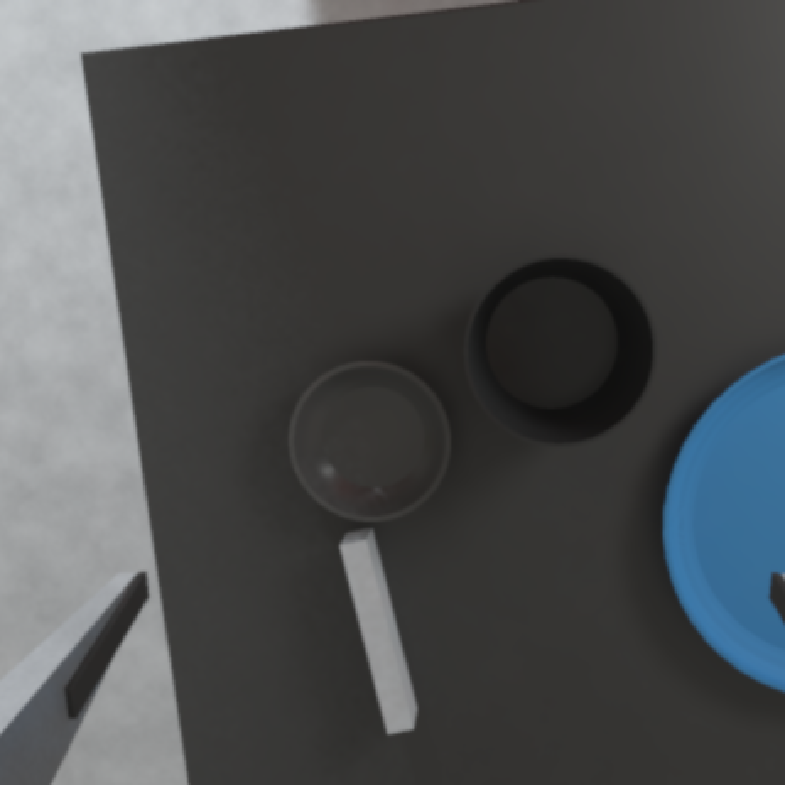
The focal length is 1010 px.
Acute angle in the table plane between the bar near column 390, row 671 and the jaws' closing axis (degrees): 77
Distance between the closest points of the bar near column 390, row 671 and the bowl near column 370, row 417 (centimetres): 0.8
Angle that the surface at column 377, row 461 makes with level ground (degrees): 0
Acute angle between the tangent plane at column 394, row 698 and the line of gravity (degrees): 89
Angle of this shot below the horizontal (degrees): 82
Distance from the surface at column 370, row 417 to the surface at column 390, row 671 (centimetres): 12.8
